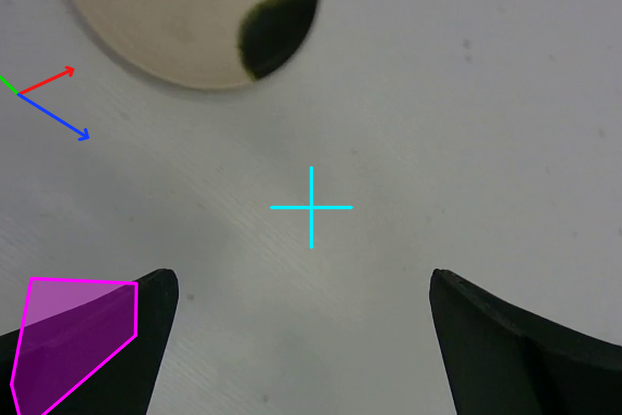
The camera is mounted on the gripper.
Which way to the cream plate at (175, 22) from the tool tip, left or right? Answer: Left.
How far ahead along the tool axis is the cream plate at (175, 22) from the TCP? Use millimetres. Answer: 177 mm.
